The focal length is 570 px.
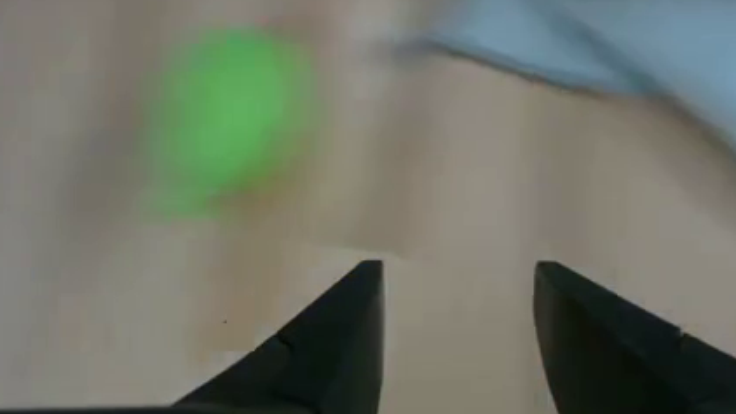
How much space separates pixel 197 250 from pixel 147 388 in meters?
0.054

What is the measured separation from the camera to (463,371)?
21.8cm

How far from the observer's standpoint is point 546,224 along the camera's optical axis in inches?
9.21

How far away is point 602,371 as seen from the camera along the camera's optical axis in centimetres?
7.7

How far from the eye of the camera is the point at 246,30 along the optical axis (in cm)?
26.4

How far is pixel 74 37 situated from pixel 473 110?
18.2cm

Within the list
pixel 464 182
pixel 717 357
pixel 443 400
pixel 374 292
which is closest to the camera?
pixel 717 357

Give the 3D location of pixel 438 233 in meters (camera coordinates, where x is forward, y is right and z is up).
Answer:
(0.234, 0.029, -0.011)

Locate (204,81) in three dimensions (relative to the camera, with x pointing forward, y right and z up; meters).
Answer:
(0.212, -0.059, 0.046)

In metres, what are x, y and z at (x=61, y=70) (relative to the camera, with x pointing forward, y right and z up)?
(0.259, -0.133, 0.060)

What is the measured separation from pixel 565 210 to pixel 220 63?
0.491ft

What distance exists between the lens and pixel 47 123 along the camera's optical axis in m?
0.252

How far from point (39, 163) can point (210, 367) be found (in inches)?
4.42

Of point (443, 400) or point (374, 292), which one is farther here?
point (443, 400)

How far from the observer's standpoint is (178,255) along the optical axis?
23.4 cm

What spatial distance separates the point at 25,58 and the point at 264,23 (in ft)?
0.343

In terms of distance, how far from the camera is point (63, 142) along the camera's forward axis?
0.817 ft

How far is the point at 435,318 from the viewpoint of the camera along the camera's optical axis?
22.4 centimetres

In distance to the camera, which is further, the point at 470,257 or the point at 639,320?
the point at 470,257

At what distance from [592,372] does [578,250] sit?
0.159 meters

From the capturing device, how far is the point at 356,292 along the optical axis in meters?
0.089

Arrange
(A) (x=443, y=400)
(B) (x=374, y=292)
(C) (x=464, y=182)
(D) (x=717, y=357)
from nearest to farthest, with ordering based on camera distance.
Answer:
(D) (x=717, y=357) < (B) (x=374, y=292) < (A) (x=443, y=400) < (C) (x=464, y=182)
